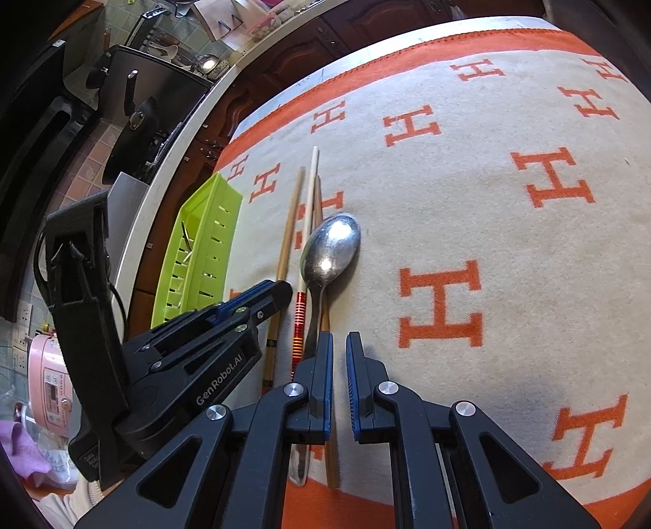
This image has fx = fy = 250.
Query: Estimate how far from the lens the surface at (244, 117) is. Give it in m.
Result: 0.650
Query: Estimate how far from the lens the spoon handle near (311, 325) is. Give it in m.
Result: 0.164
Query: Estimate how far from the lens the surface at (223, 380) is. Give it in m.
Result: 0.092
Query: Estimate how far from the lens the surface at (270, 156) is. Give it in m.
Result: 0.286
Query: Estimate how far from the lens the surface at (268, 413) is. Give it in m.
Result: 0.066
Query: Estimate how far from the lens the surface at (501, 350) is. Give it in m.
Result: 0.098
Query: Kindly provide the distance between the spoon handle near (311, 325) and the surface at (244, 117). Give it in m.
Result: 0.795
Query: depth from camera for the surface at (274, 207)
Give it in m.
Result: 0.238
